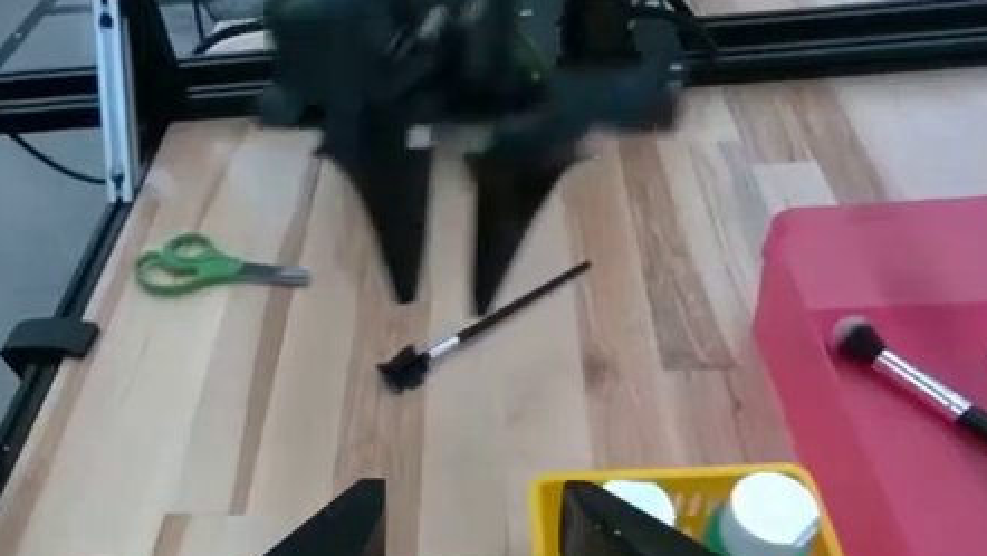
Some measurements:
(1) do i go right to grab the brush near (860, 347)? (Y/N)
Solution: Y
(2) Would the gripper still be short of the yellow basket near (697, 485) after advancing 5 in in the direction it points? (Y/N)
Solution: Y
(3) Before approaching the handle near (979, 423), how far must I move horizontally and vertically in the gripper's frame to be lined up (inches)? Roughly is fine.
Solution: 10 in to the right and 3 in down
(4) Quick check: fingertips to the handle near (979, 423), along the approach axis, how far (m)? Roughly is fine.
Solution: 0.22 m
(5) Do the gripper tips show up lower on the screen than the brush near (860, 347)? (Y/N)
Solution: Y
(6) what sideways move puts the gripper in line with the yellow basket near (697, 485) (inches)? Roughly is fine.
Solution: 4 in to the right
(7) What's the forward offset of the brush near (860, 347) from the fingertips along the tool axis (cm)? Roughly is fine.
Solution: 27 cm
